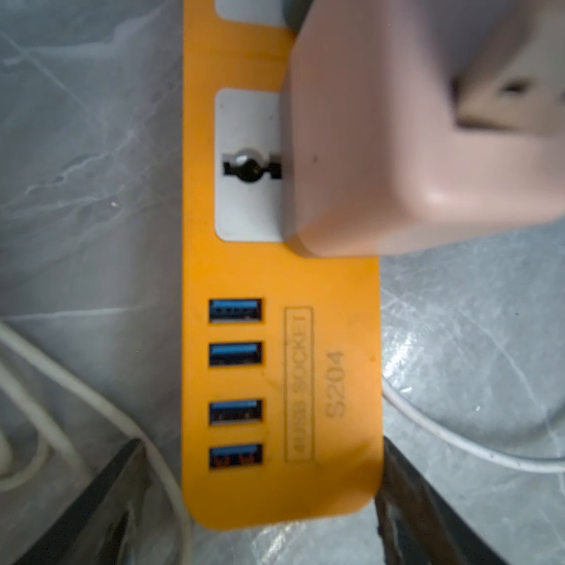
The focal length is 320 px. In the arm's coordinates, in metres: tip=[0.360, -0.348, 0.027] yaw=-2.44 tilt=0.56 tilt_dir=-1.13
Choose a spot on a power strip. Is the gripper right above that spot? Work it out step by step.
Power strip: at (282, 394)
Going straight down, the gripper lands at: (260, 454)
Offset right in the image ~ 0.002 m
Offset up in the image ~ 0.021 m
Image right, in the arm's axes = (cos(yaw), sin(yaw)) = (cos(-2.44), sin(-2.44)) = (-0.764, -0.645)
Image up, in the arm's axes = (-sin(yaw), cos(yaw)) = (0.645, -0.764)
Move = offset right * image right + offset up * image up = 0.002 * (-0.764, -0.645) + 0.021 * (0.645, -0.764) = (0.012, -0.017) m
Goal = tip + move = (0.360, -0.348) + (0.012, -0.017) = (0.372, -0.365) m
Length of the move = sqrt(0.012**2 + (-0.017)**2) = 0.021 m
Lined up (within 0.02 m)? 0.021 >= 0.02, so no
